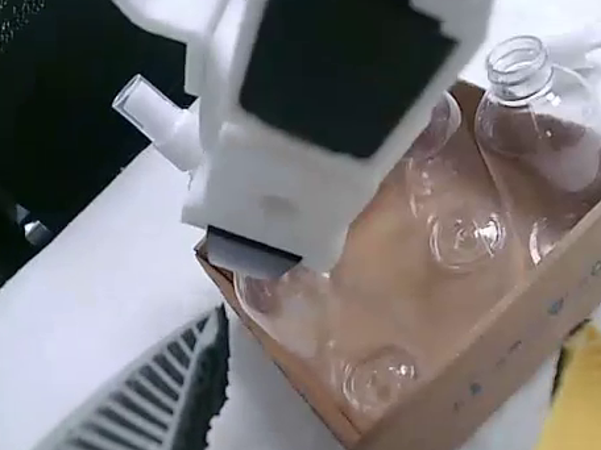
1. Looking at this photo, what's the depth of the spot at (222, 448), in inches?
11.5
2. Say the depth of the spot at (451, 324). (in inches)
10.5
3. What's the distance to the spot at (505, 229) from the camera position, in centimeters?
28.1
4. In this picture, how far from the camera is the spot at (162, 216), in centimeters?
43.5
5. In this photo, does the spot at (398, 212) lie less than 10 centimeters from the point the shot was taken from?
nope
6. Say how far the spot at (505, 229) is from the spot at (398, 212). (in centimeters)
5.3
